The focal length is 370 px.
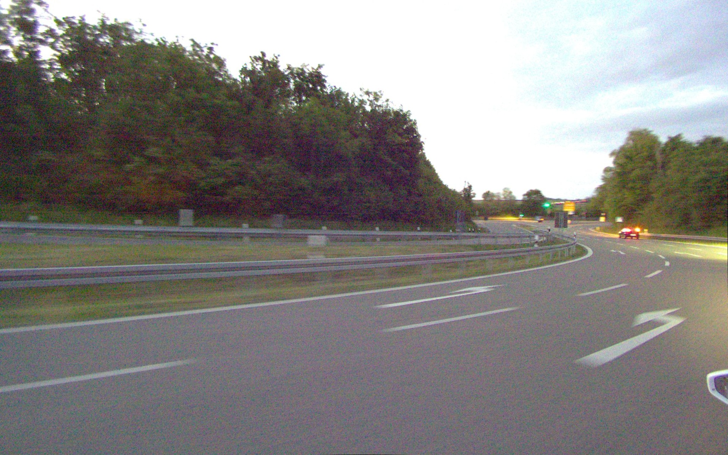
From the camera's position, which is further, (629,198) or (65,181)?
(629,198)

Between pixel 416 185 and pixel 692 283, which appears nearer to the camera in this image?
pixel 692 283

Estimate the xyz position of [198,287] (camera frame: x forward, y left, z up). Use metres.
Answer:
(9.41, 4.25, -1.39)

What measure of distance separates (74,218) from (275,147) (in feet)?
50.5

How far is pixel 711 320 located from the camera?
6.61 metres

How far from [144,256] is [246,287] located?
3.89 meters

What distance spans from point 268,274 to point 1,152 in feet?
82.5

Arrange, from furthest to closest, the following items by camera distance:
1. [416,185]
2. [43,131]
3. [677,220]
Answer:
[677,220]
[416,185]
[43,131]

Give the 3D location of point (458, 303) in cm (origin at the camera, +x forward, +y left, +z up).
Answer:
(789, -193, -149)

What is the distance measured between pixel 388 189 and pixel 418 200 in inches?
190

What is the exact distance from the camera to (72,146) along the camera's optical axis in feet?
96.0

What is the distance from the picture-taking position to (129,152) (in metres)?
22.9

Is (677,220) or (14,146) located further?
(677,220)

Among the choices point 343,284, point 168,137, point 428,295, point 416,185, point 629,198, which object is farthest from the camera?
point 629,198

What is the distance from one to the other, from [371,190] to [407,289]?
2324 cm

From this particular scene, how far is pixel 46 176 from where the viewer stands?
22.6 m

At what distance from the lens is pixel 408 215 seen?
119 feet

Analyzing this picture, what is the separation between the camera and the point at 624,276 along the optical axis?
13.0 meters

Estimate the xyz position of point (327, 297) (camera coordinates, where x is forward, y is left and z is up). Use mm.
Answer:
(8513, 891, -1470)

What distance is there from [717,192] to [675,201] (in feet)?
32.7

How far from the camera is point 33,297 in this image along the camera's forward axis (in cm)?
769

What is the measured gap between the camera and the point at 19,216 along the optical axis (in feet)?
68.3

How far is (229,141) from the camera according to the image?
30560mm
